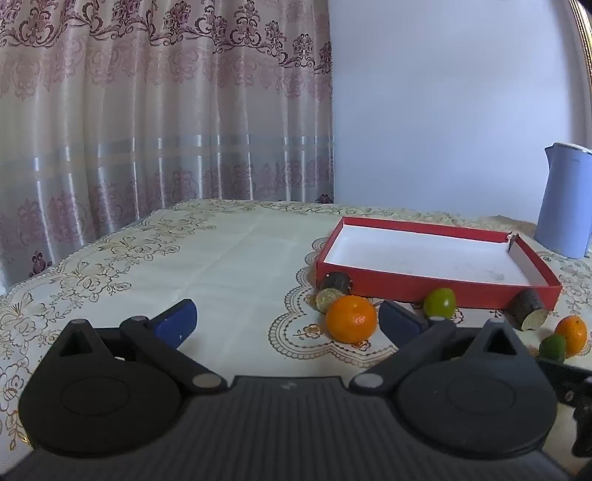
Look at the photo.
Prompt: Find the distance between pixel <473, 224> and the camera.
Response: That's 53.5cm.

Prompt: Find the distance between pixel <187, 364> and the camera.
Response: That's 6.6cm.

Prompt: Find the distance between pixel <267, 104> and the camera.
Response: That's 97.3cm.

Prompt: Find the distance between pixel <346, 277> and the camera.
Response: That's 27.1cm.

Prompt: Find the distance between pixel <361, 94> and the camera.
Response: That's 113.7cm.

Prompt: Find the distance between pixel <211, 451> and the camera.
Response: That's 3.7cm.

